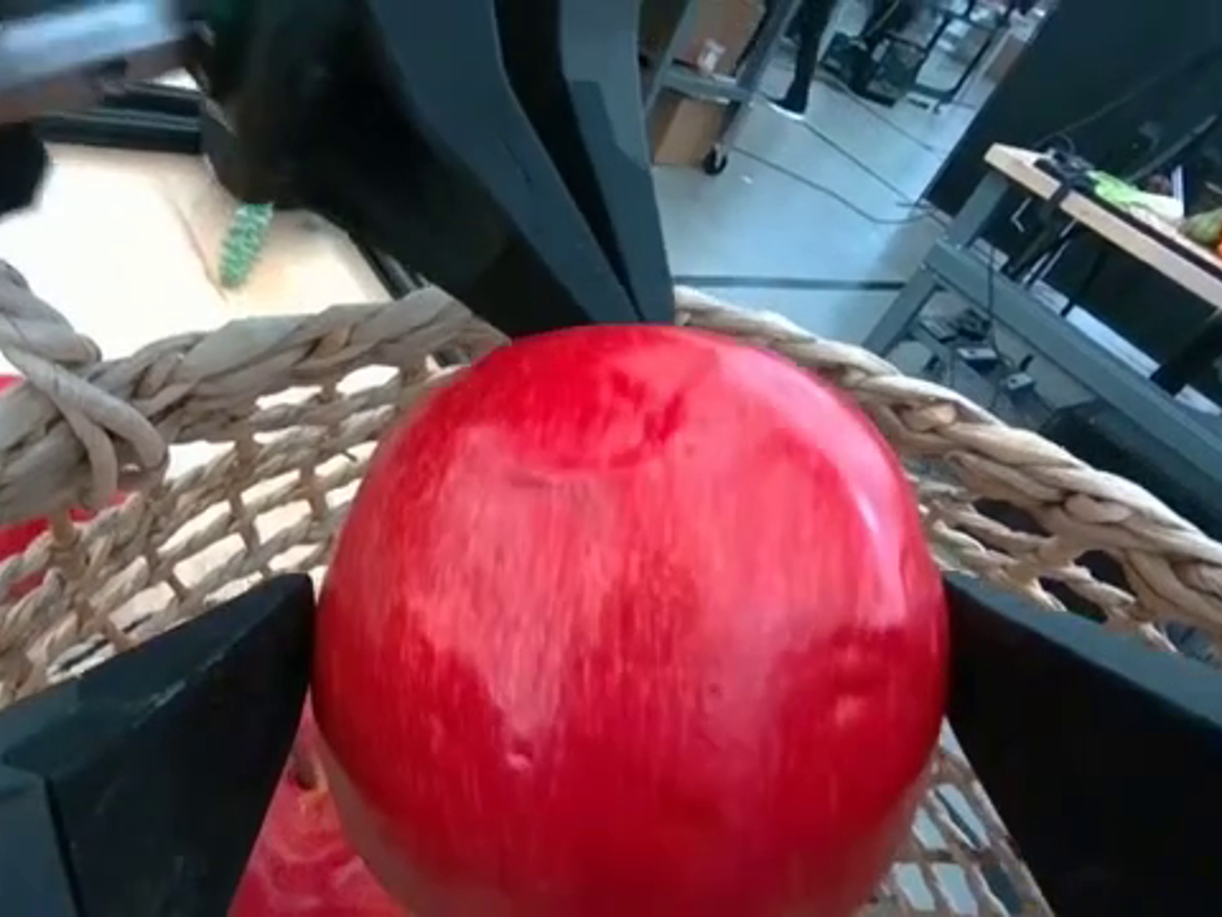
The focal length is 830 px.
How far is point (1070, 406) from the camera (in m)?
2.208
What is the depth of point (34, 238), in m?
0.479
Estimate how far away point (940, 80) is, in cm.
580.0
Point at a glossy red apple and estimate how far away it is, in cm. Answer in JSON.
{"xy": [630, 676], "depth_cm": 8.1}
